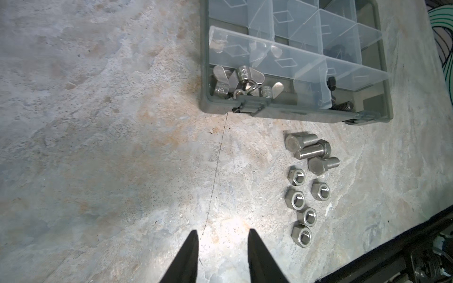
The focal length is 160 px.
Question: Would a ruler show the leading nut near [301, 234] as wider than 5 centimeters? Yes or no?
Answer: No

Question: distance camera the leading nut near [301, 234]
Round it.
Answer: 21 centimeters

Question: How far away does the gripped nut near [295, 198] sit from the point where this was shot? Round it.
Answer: 23 centimeters

